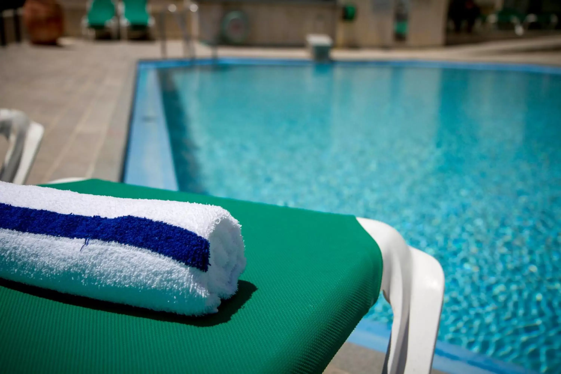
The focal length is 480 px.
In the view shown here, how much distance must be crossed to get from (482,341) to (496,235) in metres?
0.98

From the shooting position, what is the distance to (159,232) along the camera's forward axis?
2.70 ft

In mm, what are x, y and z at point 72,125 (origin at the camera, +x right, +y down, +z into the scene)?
(-1544, -459, 3535)

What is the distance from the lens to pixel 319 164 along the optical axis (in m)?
3.93

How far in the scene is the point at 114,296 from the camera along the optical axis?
0.82 metres

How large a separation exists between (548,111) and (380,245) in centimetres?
596

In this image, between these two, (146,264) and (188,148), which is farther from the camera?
(188,148)

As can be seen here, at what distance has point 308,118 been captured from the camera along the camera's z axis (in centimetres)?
551

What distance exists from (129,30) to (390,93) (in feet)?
27.1

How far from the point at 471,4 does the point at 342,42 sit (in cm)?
576

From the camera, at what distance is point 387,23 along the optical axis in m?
13.0

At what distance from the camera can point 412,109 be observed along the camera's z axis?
6102 millimetres

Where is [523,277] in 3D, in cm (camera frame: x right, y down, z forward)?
(115, 43, 227)

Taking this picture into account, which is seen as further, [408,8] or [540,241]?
[408,8]

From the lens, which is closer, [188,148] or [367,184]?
[367,184]

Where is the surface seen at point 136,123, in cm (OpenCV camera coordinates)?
(-134, -59, 444)

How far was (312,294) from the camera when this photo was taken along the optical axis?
901mm

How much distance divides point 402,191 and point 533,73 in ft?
24.6

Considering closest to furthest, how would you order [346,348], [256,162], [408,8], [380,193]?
[346,348] < [380,193] < [256,162] < [408,8]

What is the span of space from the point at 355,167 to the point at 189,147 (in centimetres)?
153

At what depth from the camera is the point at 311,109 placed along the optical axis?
598 centimetres

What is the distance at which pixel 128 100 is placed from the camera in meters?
4.54

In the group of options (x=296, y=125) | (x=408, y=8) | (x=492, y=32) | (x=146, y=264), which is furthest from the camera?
(x=492, y=32)
